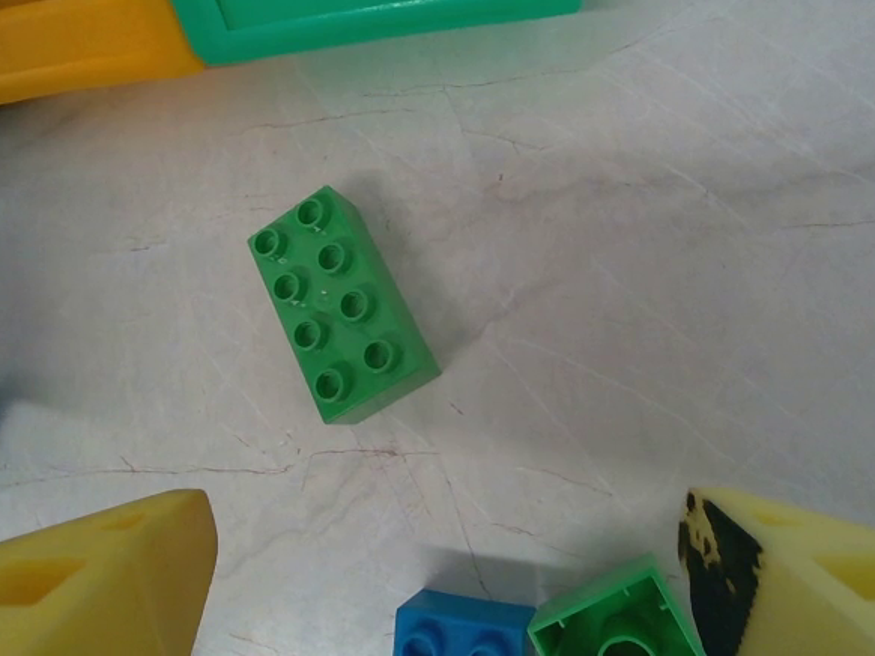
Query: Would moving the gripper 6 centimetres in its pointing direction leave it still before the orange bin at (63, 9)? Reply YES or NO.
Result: YES.
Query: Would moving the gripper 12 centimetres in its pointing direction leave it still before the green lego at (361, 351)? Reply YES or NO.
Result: NO.
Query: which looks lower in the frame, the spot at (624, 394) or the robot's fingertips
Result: In the frame, the robot's fingertips appear lower than the spot at (624, 394).
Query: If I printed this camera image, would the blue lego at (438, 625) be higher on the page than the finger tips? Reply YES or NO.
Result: NO.
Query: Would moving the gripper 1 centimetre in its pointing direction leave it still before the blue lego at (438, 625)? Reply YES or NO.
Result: YES.
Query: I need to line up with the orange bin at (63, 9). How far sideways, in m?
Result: Should be 0.125 metres to the left.
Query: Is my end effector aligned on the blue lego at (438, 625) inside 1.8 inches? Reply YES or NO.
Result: NO.
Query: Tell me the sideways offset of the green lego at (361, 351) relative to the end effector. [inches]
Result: 0.9 inches to the left to line up with the green lego at (361, 351).
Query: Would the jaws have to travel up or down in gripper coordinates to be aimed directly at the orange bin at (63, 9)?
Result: For pointing at the orange bin at (63, 9), the required vertical shift in the tool frame is up.
